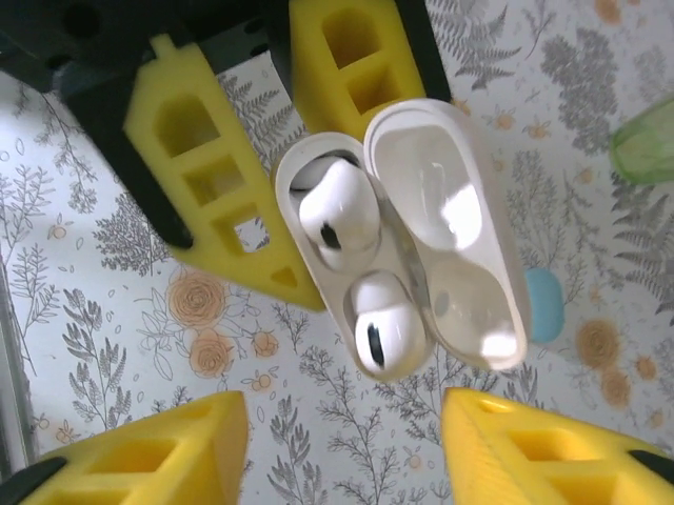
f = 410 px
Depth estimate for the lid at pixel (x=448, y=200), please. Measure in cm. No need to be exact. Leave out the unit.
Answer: 8
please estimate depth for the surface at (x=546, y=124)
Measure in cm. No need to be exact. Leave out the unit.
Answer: 38
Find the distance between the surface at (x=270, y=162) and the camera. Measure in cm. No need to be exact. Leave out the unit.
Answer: 31
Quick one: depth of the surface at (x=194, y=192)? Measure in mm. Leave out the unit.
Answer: 83
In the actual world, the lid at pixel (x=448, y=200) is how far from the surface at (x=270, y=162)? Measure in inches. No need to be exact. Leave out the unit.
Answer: 10
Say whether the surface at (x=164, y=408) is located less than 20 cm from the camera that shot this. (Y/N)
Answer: N
